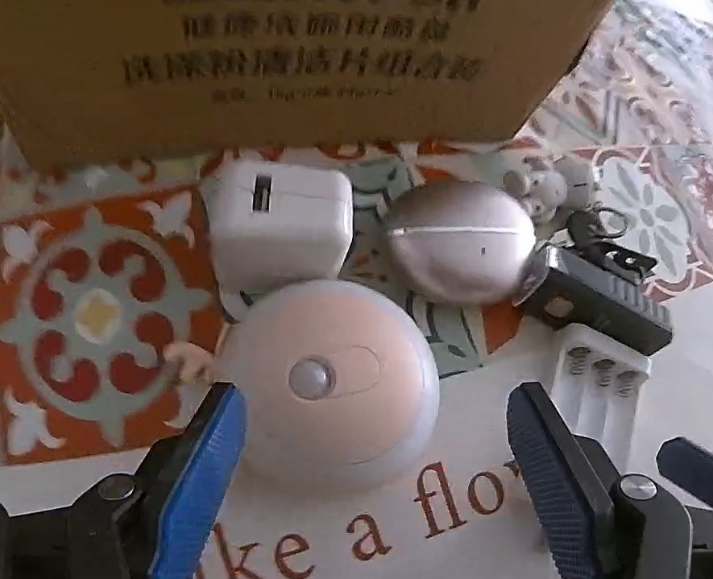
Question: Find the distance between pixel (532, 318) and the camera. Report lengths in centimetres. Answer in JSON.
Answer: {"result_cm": 20}

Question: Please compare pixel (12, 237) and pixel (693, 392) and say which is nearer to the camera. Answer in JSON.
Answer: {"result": "pixel (12, 237)"}

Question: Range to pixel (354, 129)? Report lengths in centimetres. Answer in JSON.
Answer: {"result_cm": 21}

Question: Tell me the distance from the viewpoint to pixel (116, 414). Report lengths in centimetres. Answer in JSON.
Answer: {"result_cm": 15}

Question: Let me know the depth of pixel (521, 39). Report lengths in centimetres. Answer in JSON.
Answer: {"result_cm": 16}

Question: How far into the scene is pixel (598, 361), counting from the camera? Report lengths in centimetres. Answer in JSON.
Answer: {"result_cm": 19}

